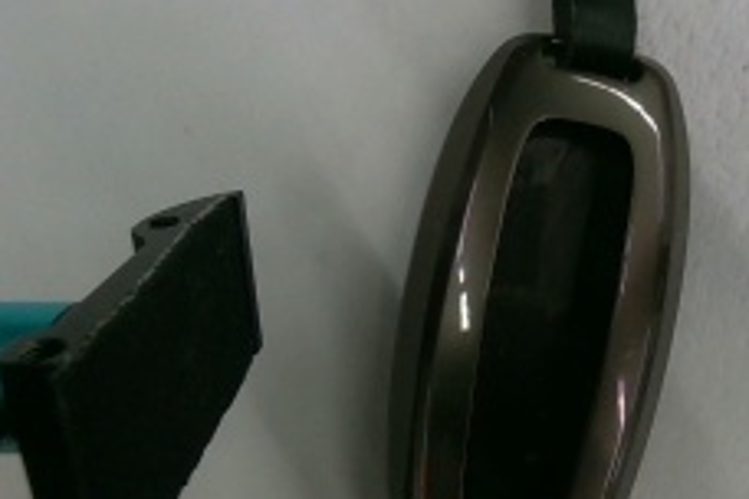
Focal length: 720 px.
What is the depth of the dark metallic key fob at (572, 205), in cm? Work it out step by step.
Physical size ≈ 3.9 cm
Opposite edges: (435, 180), (684, 226)
Size in pixels = sqrt((684 - 435)^2 + (226 - 180)^2) = 253 px
Distance = focal length * physical size / size in pixels = 720 * 3.9 / 253 = 11.1 cm
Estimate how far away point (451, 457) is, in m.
0.105
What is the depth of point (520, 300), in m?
0.108
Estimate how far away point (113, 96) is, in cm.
12.4
